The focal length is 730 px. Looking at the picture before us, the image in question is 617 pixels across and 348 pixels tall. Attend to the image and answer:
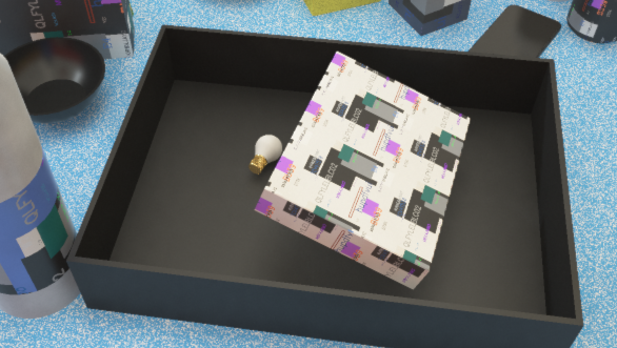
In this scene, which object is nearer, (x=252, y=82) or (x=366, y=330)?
(x=366, y=330)

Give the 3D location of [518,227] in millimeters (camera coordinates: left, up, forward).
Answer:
(-197, -50, 693)

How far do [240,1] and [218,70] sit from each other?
6.12 inches

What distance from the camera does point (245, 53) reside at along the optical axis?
77.7cm

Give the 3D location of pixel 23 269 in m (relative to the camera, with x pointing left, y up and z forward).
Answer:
(0.226, -0.076, 0.572)

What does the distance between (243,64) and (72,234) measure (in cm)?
27.9

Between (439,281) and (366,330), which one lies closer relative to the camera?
(366,330)

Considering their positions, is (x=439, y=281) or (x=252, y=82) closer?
(x=439, y=281)

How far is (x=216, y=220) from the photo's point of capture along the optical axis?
27.31 inches

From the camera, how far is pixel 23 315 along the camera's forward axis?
0.622 metres

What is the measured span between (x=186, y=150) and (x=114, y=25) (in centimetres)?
17.8

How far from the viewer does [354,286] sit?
648mm

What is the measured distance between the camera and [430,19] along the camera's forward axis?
2.831 ft

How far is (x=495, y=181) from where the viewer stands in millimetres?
729

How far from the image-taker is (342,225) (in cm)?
56.7

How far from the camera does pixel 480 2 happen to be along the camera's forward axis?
920 mm

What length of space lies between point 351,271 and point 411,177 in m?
0.103

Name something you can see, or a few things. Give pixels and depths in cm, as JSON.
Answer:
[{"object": "box", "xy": [369, 170], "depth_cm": 61.5}, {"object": "bulb", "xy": [265, 152], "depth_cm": 72.2}]
